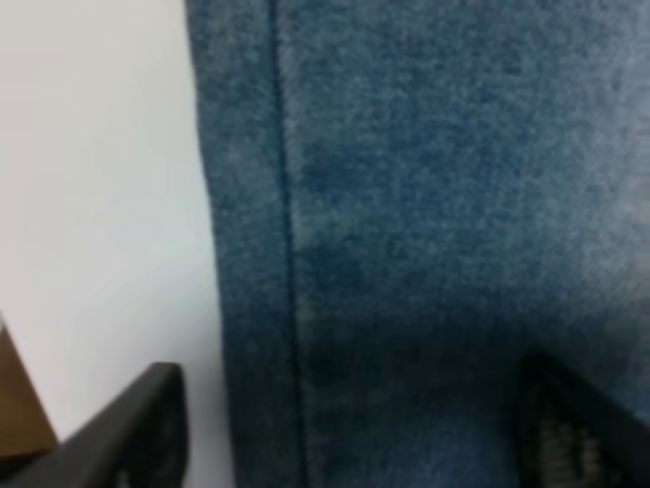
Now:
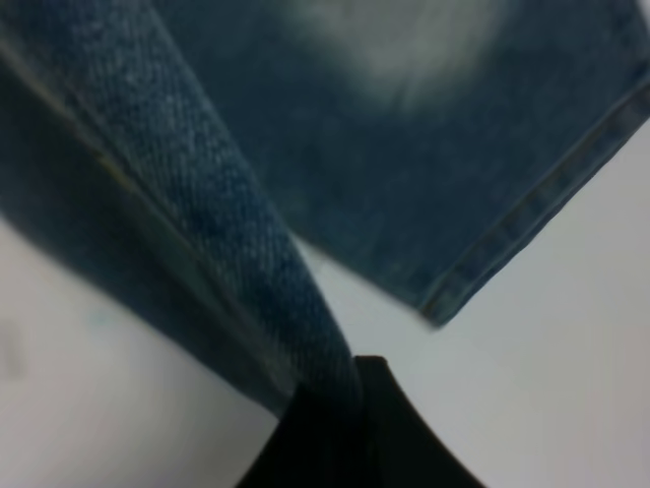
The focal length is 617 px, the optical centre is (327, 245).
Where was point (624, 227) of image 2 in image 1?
out of view
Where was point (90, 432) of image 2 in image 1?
out of view
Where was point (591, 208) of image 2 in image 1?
out of view
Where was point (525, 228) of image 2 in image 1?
out of view
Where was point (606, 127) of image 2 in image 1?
out of view
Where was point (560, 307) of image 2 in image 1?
out of view
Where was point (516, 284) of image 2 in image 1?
out of view
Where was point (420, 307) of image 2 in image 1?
out of view
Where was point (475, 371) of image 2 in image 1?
out of view
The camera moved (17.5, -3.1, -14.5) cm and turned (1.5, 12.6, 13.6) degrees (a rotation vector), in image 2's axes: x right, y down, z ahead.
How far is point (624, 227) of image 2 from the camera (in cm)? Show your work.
Match in image 1: out of view, so can't triangulate
Estimated depth ~ 36.6 cm
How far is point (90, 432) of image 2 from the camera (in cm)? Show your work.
Match in image 1: out of view, so can't triangulate
Estimated depth ~ 29.7 cm
